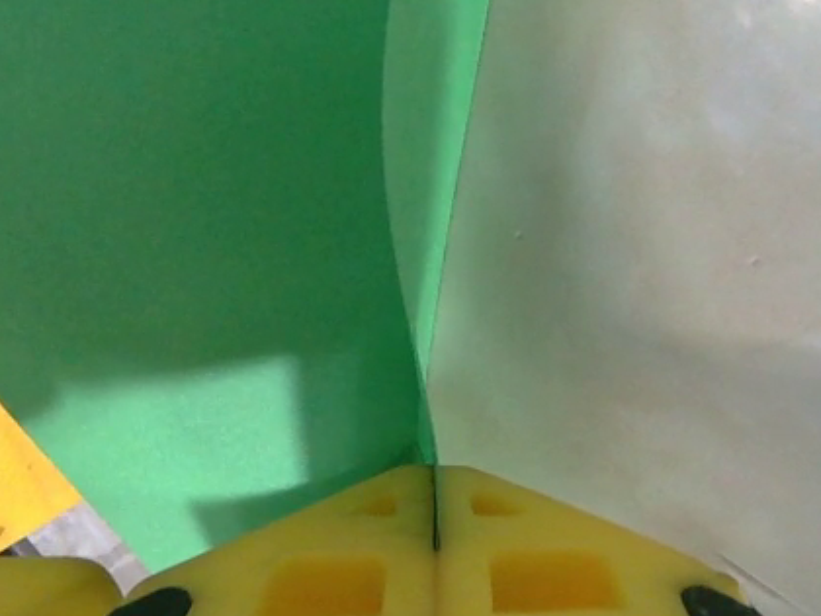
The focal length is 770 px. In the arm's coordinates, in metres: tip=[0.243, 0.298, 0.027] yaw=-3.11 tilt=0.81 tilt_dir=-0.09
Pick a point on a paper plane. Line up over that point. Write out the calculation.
Paper plane: pixel (135, 90)
Where the gripper would land: (526, 440)
Error right in the image ≈ -0.031 m
Error up in the image ≈ 0.049 m
Image right, in the arm's axes = (cos(yaw), sin(yaw)) = (cos(-3.11), sin(-3.11)) = (-1.000, -0.032)
Image up, in the arm's axes = (-sin(yaw), cos(yaw)) = (0.032, -1.000)
Move = error right × image right + error up × image up = -0.031 × (-1.000, -0.032) + 0.049 × (0.032, -1.000) = (0.033, -0.048) m
Goal = tip + move = (0.243, 0.298) + (0.033, -0.048) = (0.276, 0.250) m
Length of the move = √(0.033² + (-0.048)²) = 0.058 m
Lined up already (within 0.02 m)? 0.058 ≥ 0.02, so no
